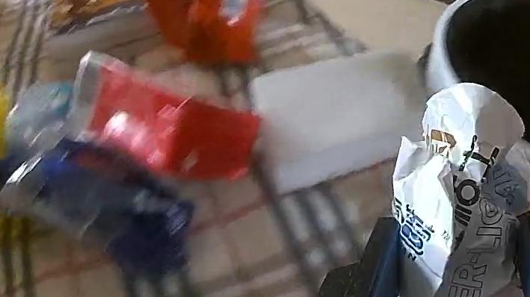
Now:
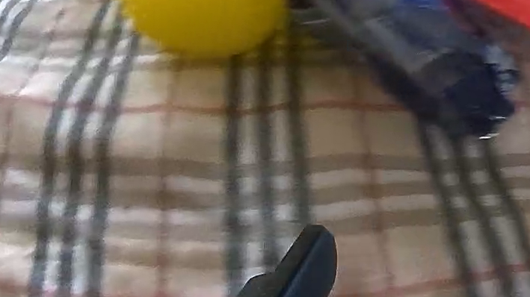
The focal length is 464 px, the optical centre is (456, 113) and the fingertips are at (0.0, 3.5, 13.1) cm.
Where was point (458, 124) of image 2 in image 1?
[142, 271]
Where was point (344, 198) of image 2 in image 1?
out of view
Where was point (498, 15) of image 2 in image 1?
[136, 158]
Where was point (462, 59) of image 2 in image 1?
[113, 216]
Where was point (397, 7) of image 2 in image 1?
[46, 184]
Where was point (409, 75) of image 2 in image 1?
[80, 241]
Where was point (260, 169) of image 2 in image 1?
out of view
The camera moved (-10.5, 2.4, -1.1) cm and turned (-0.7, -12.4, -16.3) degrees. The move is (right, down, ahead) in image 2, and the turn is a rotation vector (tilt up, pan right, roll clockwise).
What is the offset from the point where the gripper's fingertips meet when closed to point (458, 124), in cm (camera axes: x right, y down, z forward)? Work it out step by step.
In image 1: (142, 271)
Lens distortion: too large to triangulate
Depth ≈ 18.3 cm
Right of the camera = (x - centre x) × depth / focal length = (458 - 456) × 18.3 / 464 = 0.1 cm
Down from the camera = (y - centre y) × depth / focal length = (124 - 113) × 18.3 / 464 = 0.4 cm
From the fingertips = (right, down, depth) - fingertips = (0.1, 0.4, 18.3) - (0.0, 3.5, 13.1) = (0.1, -3.1, 5.2) cm
Between the fingers? no
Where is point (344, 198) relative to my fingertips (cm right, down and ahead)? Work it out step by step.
In image 1: out of view, so can't triangulate
Depth ≈ 15.9 cm
Right of the camera = (x - centre x) × depth / focal length = (344 - 456) × 15.9 / 464 = -3.8 cm
Down from the camera = (y - centre y) × depth / focal length = (198 - 113) × 15.9 / 464 = 2.9 cm
From the fingertips = (right, down, depth) - fingertips = (-3.8, 2.9, 15.9) - (0.0, 3.5, 13.1) = (-3.8, -0.6, 2.8) cm
Between the fingers? no
